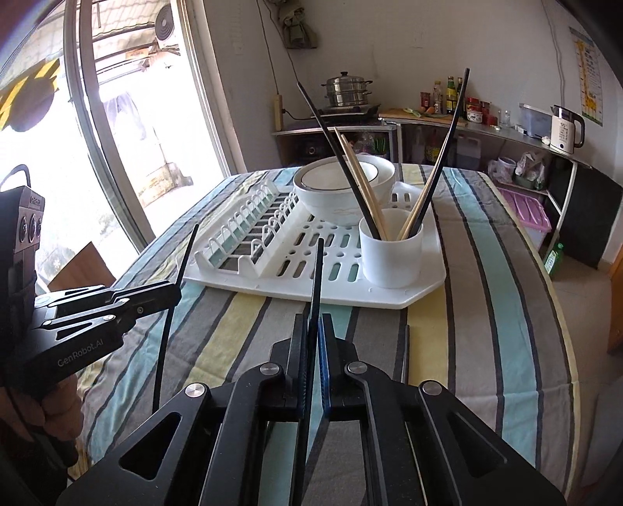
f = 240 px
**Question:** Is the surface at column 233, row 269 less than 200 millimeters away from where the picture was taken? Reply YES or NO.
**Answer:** NO

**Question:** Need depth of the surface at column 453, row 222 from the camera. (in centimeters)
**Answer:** 32.8 centimeters or so.

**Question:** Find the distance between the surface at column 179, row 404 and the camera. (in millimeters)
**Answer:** About 56 millimeters from the camera.

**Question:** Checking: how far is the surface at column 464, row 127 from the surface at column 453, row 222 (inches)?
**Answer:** Approximately 34.2 inches.

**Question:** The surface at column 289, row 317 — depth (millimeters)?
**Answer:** 255 millimeters or so.

